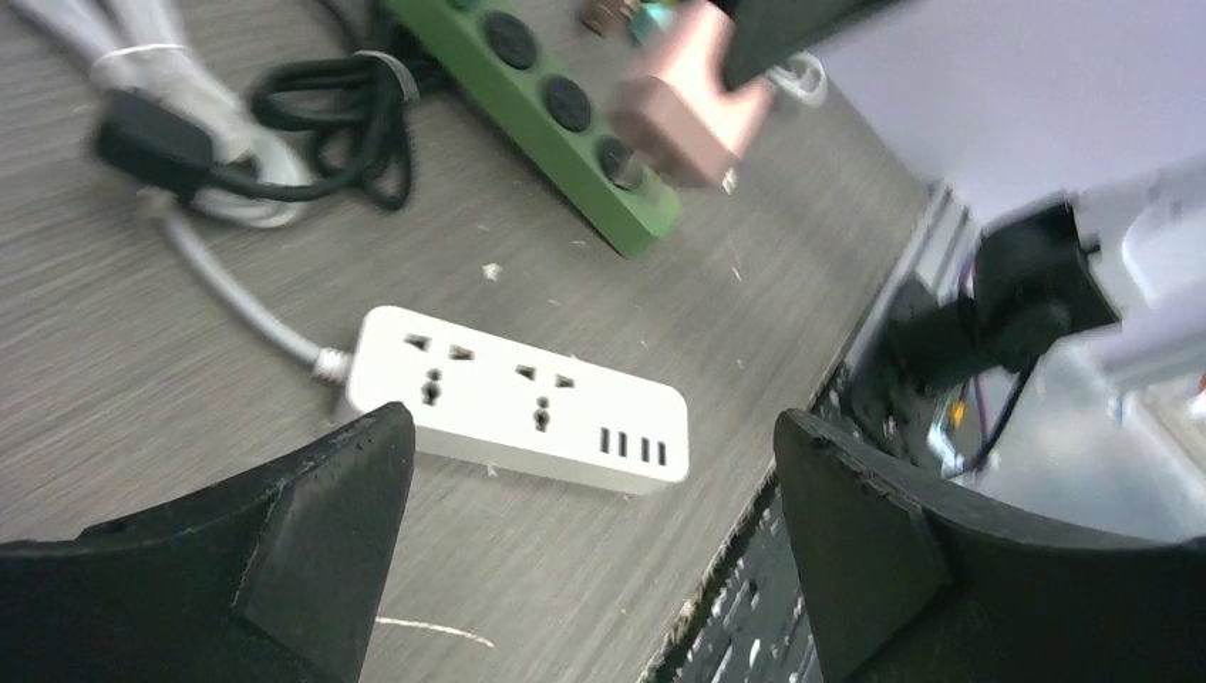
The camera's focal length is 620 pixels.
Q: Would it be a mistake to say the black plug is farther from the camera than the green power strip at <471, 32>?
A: yes
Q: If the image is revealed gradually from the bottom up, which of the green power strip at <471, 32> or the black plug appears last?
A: the green power strip
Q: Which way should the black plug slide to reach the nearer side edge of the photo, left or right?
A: left
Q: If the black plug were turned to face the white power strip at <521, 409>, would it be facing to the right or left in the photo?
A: right
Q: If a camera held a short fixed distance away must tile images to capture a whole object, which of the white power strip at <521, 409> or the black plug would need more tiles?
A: the white power strip
